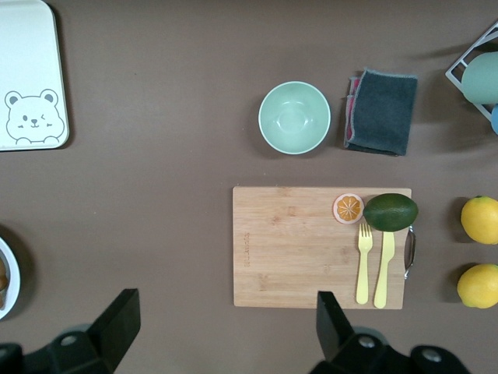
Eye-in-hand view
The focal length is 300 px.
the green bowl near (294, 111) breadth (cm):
11.9
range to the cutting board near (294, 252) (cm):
57.4
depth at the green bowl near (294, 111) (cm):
53.7
